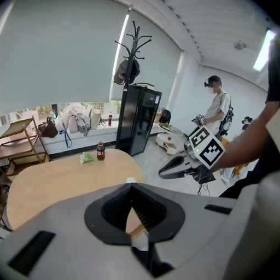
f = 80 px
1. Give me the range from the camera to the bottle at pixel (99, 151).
approximately 53.9 centimeters
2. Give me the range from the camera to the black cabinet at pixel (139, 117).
approximately 101.9 centimeters
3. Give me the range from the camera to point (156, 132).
approximately 221.4 centimeters
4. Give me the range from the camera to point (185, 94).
approximately 216.9 centimeters
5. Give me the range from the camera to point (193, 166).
approximately 19.1 centimeters
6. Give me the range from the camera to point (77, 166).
approximately 47.9 centimeters
